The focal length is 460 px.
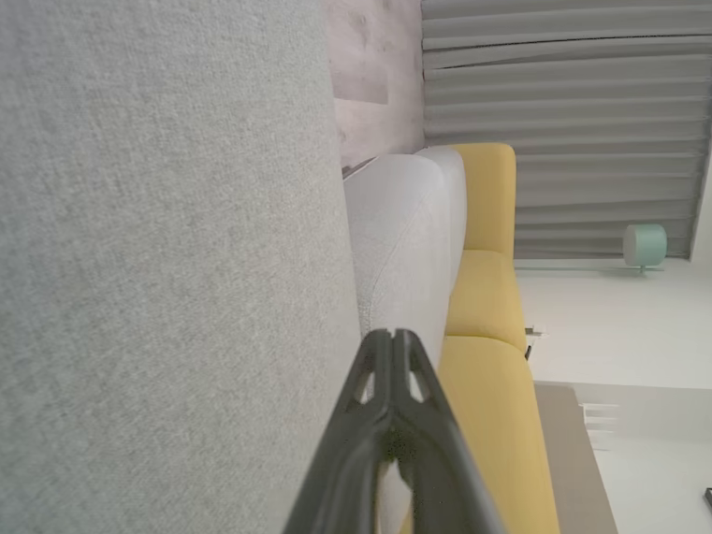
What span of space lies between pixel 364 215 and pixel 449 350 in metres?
0.923

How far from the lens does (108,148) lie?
145mm

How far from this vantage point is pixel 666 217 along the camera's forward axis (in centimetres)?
331.6

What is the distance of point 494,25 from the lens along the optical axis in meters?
3.245

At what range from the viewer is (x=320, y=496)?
0.062 metres

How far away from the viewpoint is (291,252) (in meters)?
0.270

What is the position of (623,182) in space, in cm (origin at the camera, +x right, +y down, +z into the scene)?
(199.2, -63.3, 331.9)

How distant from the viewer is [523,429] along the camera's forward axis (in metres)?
1.191

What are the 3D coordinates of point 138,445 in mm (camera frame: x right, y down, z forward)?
(-71, 59, 150)

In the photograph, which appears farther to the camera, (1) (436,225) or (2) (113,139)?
(1) (436,225)

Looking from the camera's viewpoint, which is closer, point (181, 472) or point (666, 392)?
point (181, 472)

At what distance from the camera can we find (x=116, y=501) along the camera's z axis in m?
0.140

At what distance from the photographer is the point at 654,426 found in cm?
183.9

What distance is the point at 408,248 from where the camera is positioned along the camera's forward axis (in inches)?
33.81

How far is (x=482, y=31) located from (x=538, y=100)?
62.3 centimetres

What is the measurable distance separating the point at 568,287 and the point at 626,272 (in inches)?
22.99

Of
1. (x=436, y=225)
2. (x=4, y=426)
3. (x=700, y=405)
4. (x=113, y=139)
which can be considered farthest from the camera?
(x=700, y=405)

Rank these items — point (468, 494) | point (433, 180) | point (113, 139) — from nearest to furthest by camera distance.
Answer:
point (468, 494) → point (113, 139) → point (433, 180)

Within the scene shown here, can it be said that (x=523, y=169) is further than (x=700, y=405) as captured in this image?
Yes

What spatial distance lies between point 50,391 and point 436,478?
0.110 metres

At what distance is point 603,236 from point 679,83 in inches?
45.01

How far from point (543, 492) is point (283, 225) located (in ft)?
3.416

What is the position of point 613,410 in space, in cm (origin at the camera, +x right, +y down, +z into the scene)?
(107.7, 59.7, 179.3)
